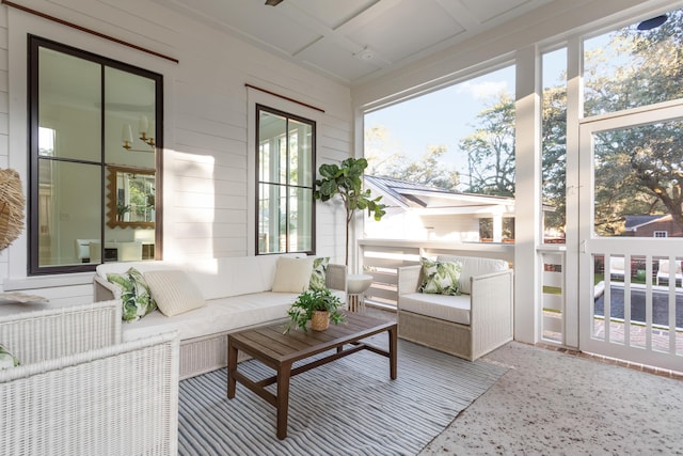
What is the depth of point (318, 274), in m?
3.648
